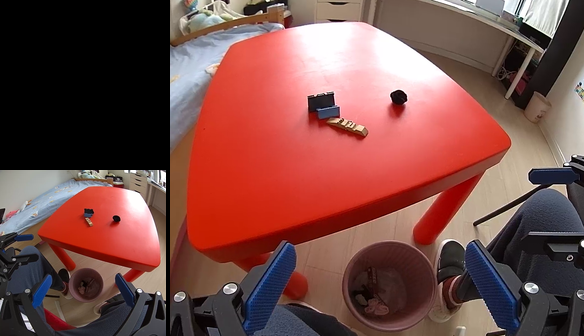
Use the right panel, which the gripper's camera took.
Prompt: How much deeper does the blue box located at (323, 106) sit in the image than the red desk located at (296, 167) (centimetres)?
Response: 6.6 cm.

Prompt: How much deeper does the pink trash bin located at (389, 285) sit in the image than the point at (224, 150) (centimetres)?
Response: 32.5 cm.

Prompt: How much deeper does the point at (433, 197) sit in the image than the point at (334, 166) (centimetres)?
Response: 56.3 cm.

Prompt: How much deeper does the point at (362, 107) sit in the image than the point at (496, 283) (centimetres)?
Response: 24.9 cm.

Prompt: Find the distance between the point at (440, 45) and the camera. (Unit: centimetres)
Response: 179.7 cm.

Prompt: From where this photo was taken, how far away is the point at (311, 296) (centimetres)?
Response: 52.4 cm.

